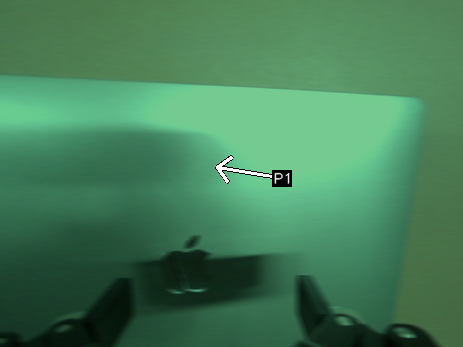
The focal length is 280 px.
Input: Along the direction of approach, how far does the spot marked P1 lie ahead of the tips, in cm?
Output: 0.8 centimetres.
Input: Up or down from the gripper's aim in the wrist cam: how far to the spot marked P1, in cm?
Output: Up by 6.7 centimetres.
